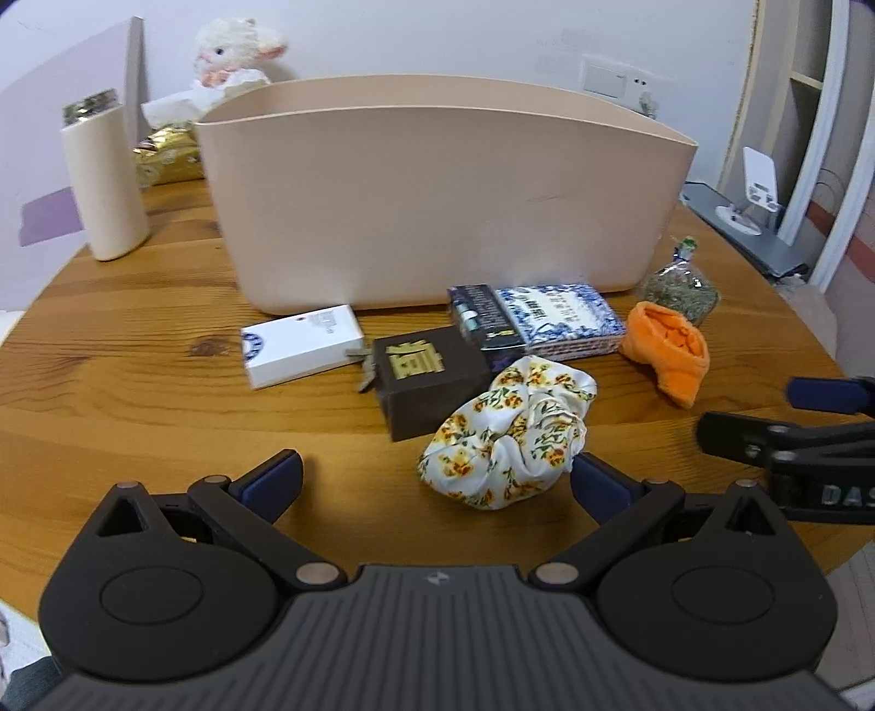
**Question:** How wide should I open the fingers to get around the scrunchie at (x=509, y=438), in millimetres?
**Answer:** 45 mm

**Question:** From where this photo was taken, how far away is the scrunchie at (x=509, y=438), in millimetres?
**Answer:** 146 mm

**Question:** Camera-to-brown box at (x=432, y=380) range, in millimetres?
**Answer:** 157 mm

